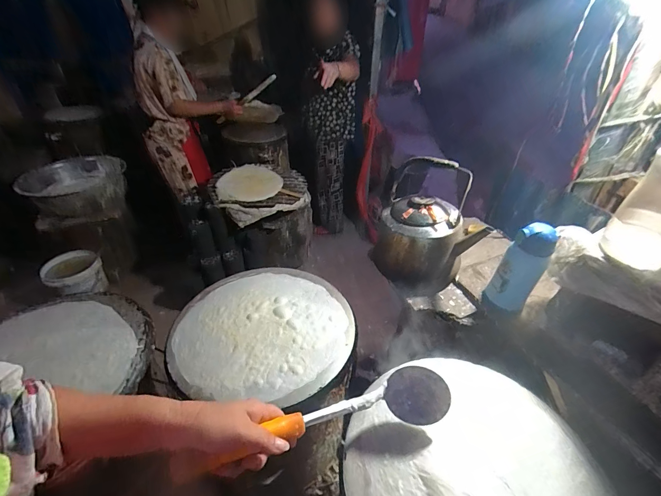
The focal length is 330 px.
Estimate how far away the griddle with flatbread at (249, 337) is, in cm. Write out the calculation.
Edges: (167, 339), (355, 337)
True span ≈ 40.1 cm
Span in pixels = sqrt((355 - 167)^2 + (339 - 337)^2) = 188 px
Depth = focal length * true span / span in pixels = 330 * 40.1 / 188 = 70.4 cm
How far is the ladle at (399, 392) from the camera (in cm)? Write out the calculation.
Edges: (175, 457), (451, 392)
True span ≈ 36.1 cm
Span in pixels = sqrt((451 - 175)^2 + (457 - 392)^2) = 284 px
Depth = focal length * true span / span in pixels = 330 * 36.1 / 284 = 41.9 cm
